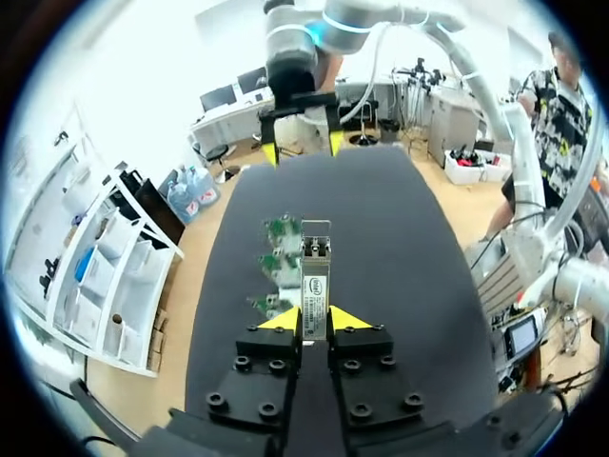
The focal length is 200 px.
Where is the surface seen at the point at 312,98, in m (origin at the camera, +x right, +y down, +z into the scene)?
(-0.002, -0.208, 0.261)

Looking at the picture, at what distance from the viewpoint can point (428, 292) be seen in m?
0.36

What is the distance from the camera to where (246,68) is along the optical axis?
210.1 cm

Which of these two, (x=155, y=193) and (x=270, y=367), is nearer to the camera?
(x=270, y=367)

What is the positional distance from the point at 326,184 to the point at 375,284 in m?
0.37

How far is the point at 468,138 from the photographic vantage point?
55.34 inches

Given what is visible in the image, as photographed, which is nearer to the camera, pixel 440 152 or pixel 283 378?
pixel 283 378

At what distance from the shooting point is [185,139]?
2.14 meters

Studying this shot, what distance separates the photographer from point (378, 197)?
0.56 meters

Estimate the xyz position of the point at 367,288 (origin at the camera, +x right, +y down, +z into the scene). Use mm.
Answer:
(114, 117, 403)

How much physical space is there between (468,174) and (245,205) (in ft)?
6.43

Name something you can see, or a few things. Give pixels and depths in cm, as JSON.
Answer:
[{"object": "optical module", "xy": [315, 277], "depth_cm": 10.1}]

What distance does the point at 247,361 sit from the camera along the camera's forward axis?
68 mm

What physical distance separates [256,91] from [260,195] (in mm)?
2576

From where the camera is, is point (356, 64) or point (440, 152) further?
point (356, 64)

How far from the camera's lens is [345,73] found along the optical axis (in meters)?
2.10

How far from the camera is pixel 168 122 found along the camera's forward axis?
178.4 centimetres
